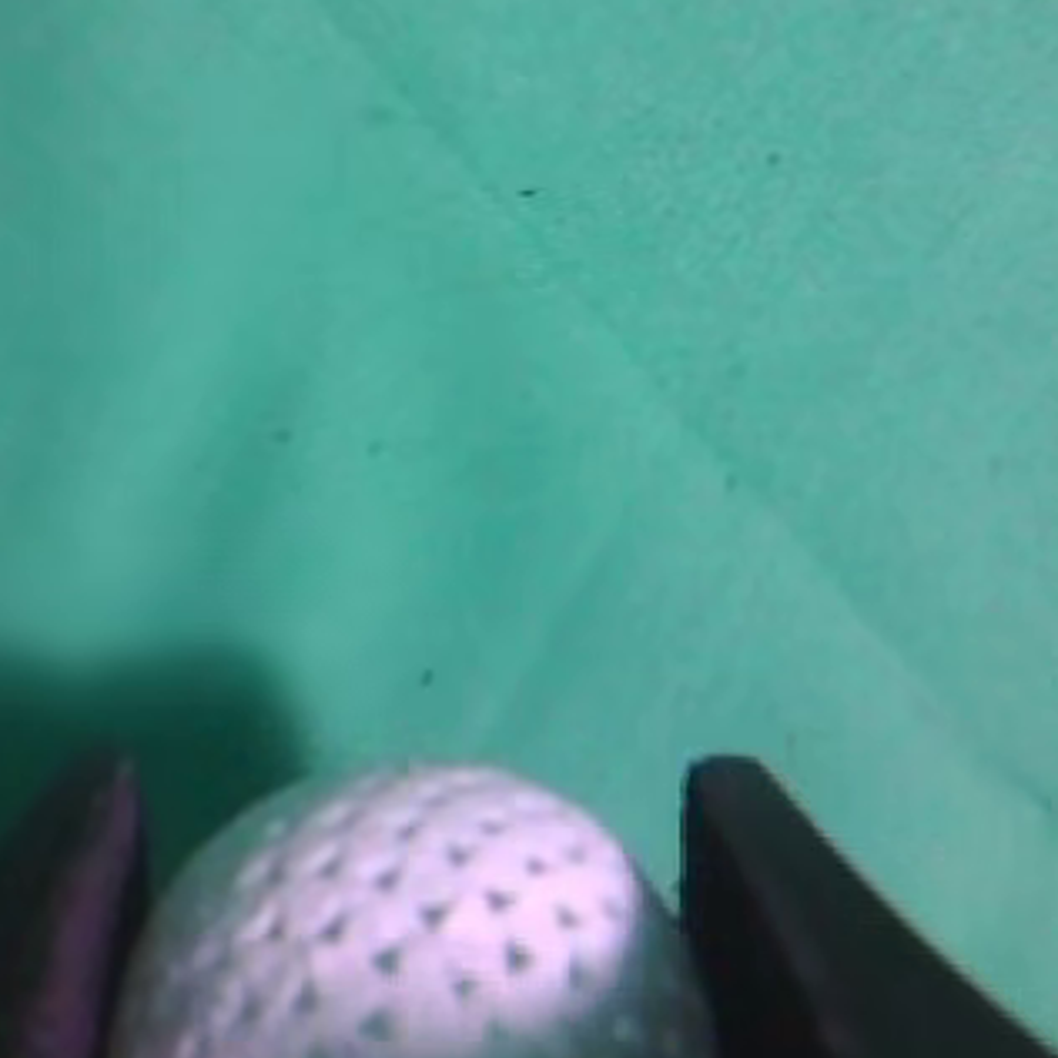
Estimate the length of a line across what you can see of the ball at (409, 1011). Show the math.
Real size ~ 3.5 cm
Opposite edges: (118, 1011), (704, 1011)
Size in pixels = 704 - 118 = 586 px
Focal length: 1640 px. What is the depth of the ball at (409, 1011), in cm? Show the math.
Depth = focal length * real size / size in pixels = 1640 * 3.5 / 586 = 9.8 cm
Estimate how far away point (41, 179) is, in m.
0.206
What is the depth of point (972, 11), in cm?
19.9
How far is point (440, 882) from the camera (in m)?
0.101
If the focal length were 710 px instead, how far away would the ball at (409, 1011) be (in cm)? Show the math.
Depth = focal length * real size / size in pixels = 710 * 3.5 / 586 = 4.2 cm
